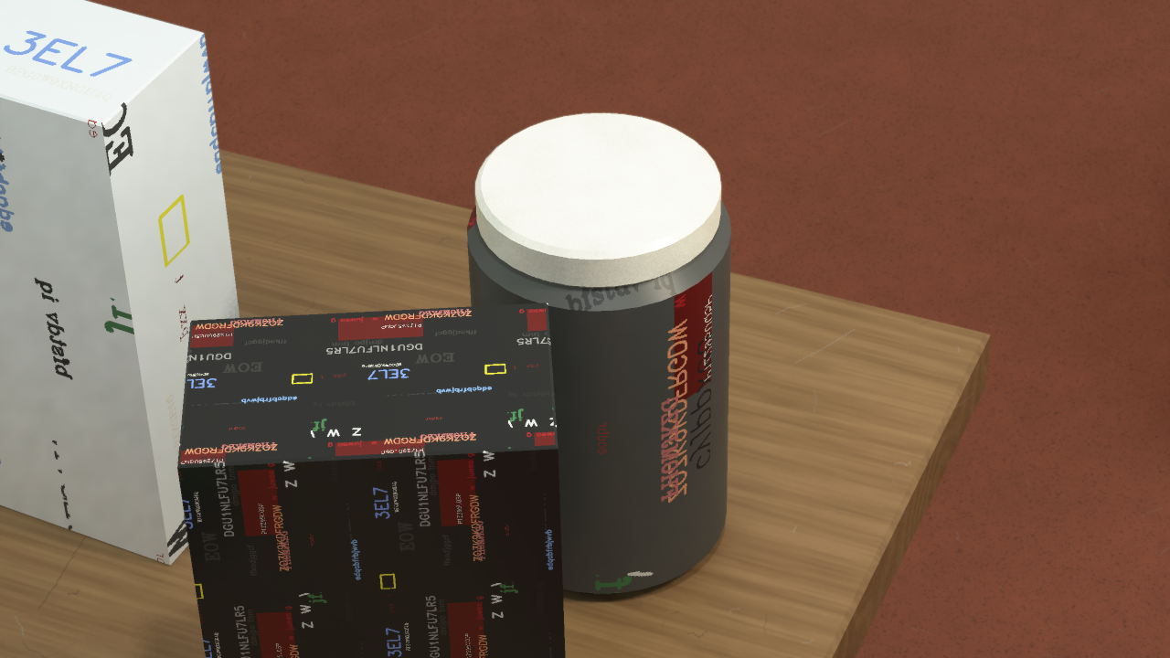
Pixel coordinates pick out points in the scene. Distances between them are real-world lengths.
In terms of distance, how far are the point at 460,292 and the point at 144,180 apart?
0.750 ft

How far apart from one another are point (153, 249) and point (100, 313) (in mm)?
29

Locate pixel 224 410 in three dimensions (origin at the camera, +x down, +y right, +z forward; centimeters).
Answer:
(2.3, -10.1, 79.0)

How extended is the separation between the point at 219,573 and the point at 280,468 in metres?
0.044

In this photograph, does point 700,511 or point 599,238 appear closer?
point 599,238

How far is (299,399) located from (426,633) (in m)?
0.081

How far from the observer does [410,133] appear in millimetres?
2293

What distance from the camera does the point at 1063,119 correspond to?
2290 millimetres

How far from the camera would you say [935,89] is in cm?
232.8

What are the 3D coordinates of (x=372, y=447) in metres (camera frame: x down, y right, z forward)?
(0.033, -0.059, 0.777)

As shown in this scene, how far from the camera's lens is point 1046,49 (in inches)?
93.31

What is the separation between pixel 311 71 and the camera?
7.764 ft

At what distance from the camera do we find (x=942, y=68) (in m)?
2.351

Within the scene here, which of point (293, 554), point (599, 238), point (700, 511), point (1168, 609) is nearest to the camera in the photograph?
point (293, 554)

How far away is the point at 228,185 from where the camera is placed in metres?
1.175

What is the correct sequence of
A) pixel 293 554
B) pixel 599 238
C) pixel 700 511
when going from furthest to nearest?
pixel 700 511 > pixel 599 238 > pixel 293 554

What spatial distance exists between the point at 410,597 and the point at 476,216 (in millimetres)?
159

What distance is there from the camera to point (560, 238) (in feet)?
2.927

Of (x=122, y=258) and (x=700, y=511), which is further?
(x=700, y=511)

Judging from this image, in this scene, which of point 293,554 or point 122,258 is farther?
point 122,258

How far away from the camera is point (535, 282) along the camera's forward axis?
2.954 ft

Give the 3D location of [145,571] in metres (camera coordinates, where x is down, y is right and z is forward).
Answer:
(0.086, -0.155, 0.996)

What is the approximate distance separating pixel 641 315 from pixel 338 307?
0.241m
